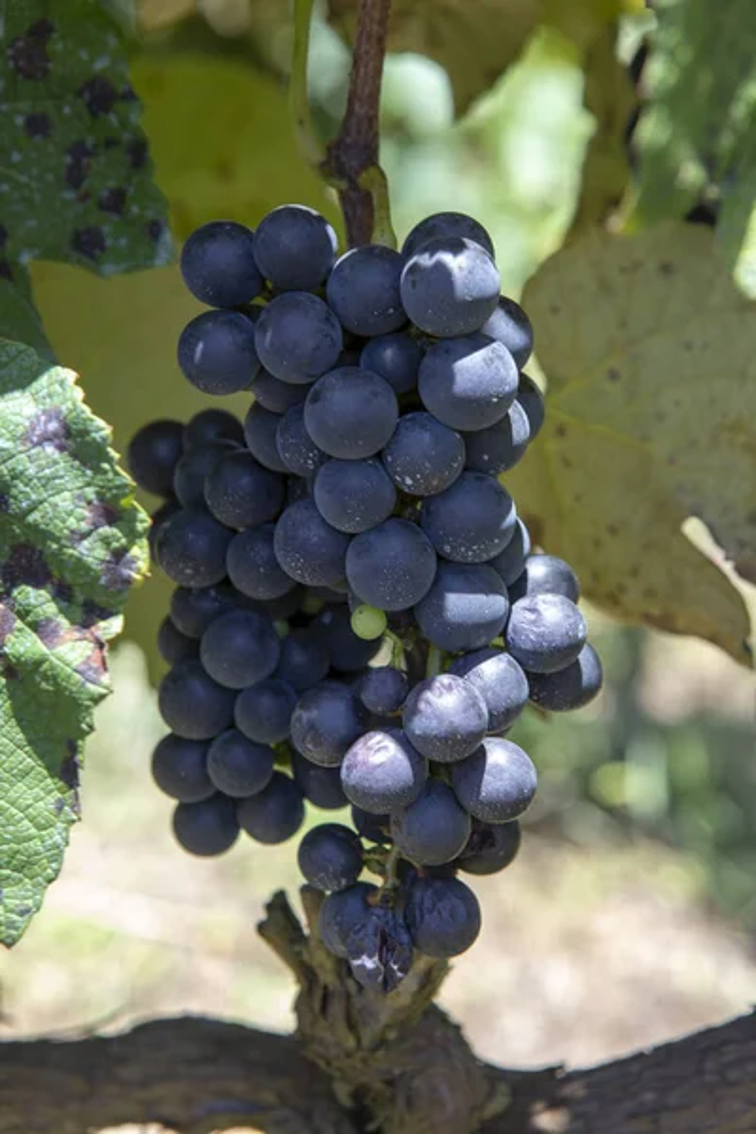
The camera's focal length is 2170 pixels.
width (the single grape @ <467, 382>): 1.7 centimetres
the grape cluster @ <356, 575> real-world length: 14.0 centimetres
camera depth of the dark purple grape @ <382, 772>: 38.0 centimetres
the grape cluster @ <356, 575> width (real): 7.1 centimetres
object width the dark purple grape @ <382, 772>: 1.5 centimetres
the grape cluster @ <356, 575> depth value: 38.4 centimetres
